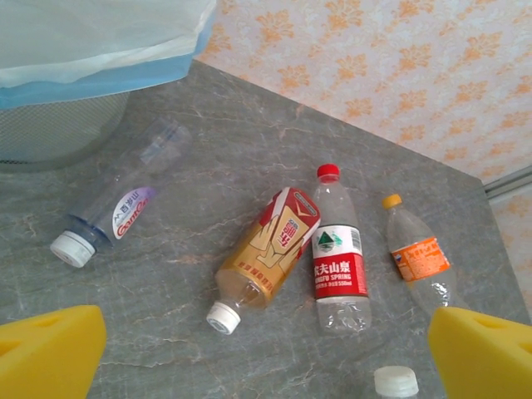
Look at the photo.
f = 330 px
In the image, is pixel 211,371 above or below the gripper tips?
In the image, pixel 211,371 is below the gripper tips.
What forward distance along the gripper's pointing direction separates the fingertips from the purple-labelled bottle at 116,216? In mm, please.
187 mm from the fingertips.
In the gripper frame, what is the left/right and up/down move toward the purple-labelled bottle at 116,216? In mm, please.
Shift 135 mm left and 69 mm down.
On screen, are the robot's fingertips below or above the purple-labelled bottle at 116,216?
The robot's fingertips appear below the purple-labelled bottle at 116,216 in the camera image.
